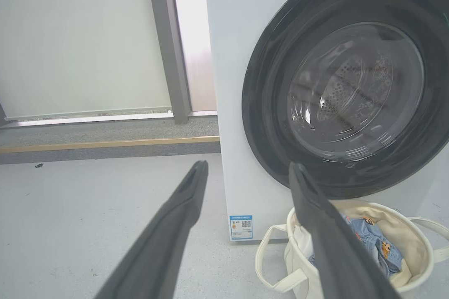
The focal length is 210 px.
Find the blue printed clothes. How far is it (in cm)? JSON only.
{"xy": [373, 242], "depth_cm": 44.6}
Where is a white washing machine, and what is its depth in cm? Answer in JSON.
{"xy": [238, 125], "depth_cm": 48.3}
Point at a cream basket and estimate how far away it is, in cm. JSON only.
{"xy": [417, 249], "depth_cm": 45.7}
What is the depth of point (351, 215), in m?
0.581
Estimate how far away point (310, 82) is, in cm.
46.5
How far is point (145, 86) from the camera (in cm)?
135.6
